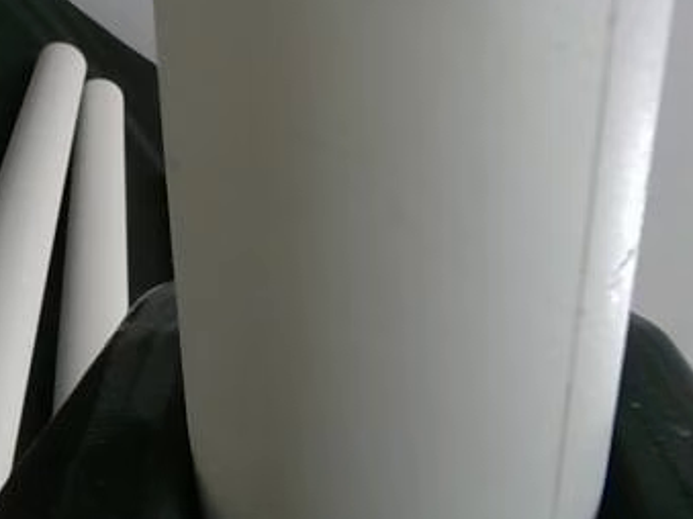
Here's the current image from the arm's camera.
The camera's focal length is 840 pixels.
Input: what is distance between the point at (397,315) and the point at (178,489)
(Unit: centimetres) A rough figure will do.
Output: 2
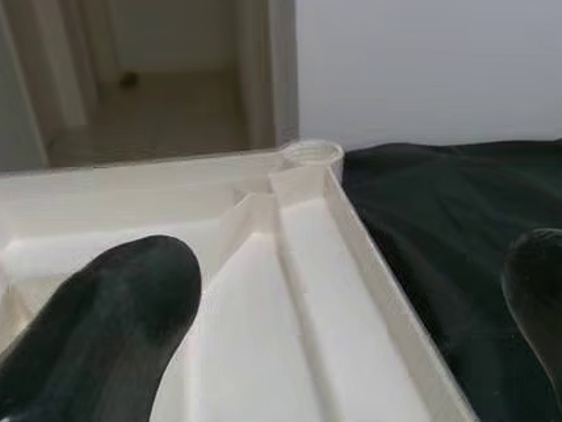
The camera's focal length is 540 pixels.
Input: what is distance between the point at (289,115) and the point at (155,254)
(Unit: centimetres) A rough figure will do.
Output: 56
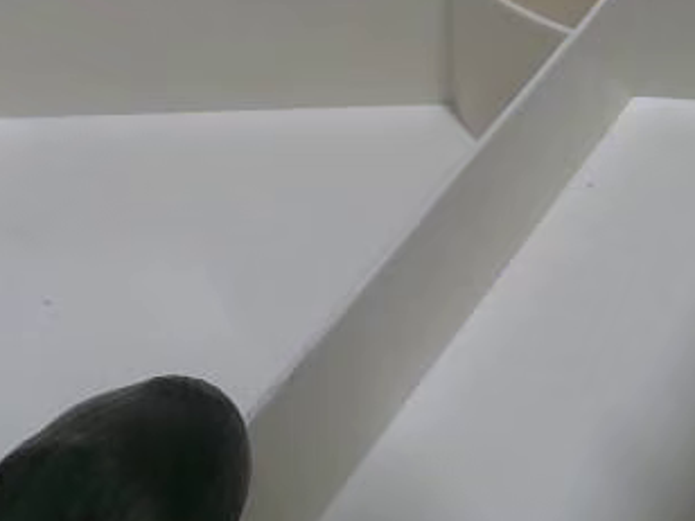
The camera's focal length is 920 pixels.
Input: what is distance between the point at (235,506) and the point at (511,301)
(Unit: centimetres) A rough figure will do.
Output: 7
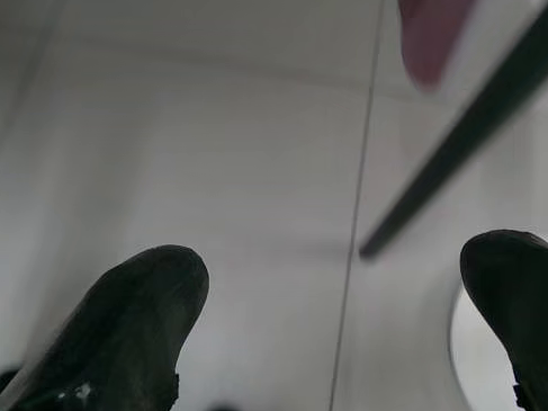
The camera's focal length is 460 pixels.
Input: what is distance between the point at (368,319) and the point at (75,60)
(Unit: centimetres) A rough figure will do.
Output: 72
